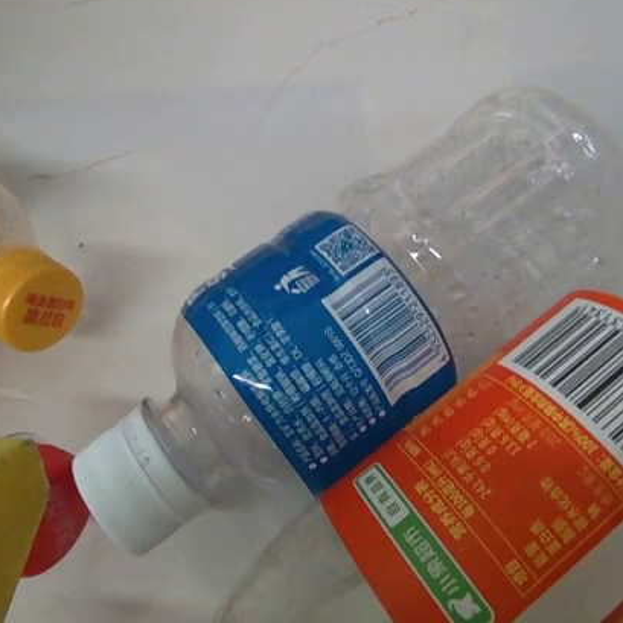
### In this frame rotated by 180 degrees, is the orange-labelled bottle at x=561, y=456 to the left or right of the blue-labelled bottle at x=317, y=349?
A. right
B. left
B

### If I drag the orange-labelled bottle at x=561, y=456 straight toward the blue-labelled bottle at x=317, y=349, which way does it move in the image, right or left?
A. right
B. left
B

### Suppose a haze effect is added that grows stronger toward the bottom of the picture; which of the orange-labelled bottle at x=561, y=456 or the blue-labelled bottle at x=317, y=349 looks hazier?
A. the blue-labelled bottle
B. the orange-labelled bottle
B

